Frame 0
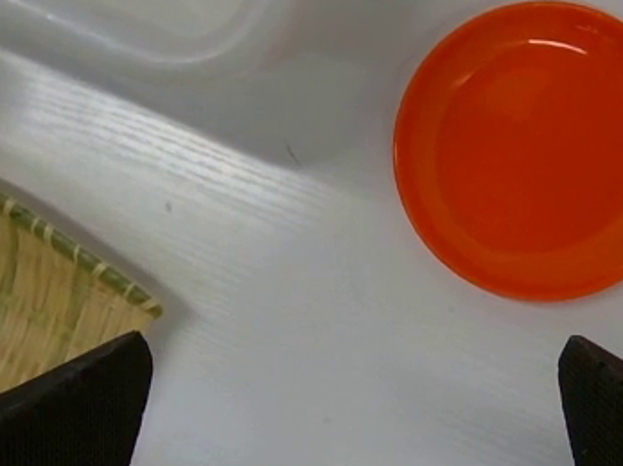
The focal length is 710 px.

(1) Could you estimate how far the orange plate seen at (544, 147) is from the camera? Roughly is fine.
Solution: About 14 inches from the camera.
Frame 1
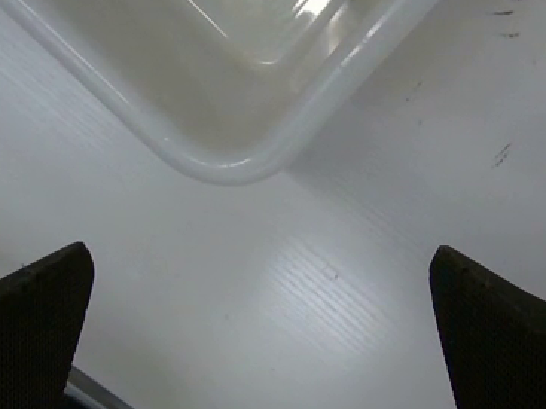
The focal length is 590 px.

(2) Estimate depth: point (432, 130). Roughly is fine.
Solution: Depth: 15 inches.
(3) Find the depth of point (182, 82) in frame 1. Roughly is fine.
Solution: About 12 inches.
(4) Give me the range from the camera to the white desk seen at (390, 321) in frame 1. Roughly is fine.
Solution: The camera is 17 inches from the white desk seen at (390, 321) in frame 1.
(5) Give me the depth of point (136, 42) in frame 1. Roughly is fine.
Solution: Maybe 12 inches.
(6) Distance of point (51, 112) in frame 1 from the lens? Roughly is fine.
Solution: 16 inches.
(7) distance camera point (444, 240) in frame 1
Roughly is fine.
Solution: That's 15 inches.
